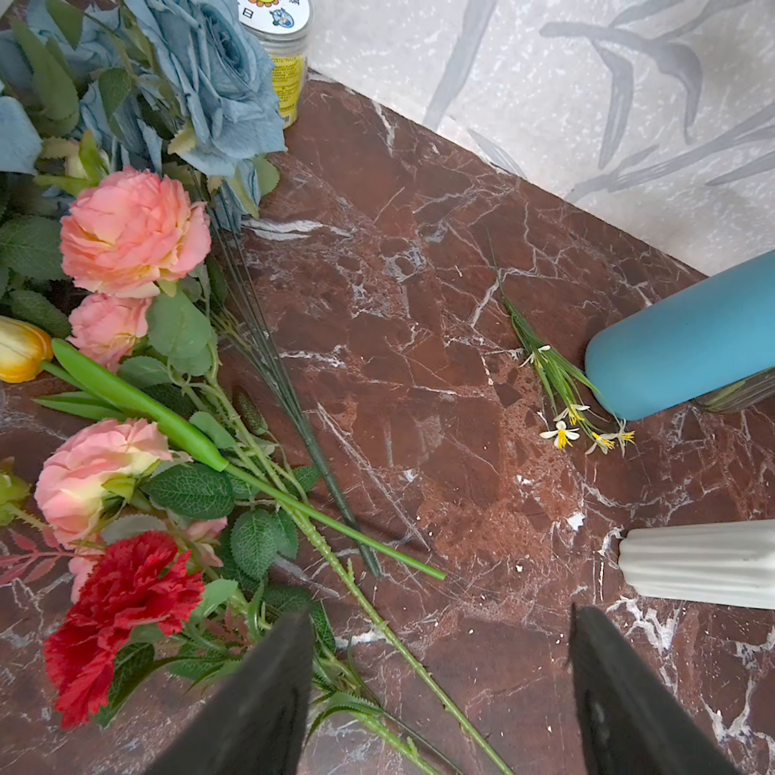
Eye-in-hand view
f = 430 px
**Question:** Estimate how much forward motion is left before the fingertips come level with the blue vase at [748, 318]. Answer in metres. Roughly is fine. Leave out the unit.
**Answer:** 0.26

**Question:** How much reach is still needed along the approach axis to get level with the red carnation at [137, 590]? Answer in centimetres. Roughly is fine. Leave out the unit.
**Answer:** 7

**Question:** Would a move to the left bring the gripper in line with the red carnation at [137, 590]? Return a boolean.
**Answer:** True

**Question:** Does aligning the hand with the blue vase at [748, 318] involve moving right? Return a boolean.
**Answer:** True

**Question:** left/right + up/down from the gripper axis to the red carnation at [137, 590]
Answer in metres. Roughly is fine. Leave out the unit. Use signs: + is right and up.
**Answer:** -0.13, -0.07

